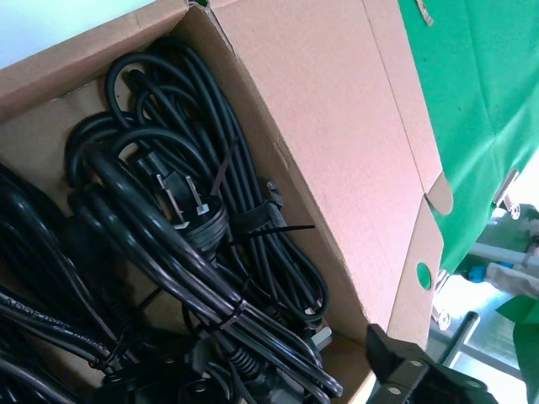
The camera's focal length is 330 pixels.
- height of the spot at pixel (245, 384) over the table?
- Roughly 4.5 cm.
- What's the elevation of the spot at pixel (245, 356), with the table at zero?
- Roughly 4.8 cm.
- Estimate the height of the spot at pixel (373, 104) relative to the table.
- Roughly 1.6 cm.
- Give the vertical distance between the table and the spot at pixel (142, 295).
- Roughly 0.0 cm.
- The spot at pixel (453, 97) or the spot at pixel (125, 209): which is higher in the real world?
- The spot at pixel (125, 209).
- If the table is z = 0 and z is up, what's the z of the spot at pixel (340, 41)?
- Roughly 2.0 cm.
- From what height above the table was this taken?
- Roughly 18.7 cm.
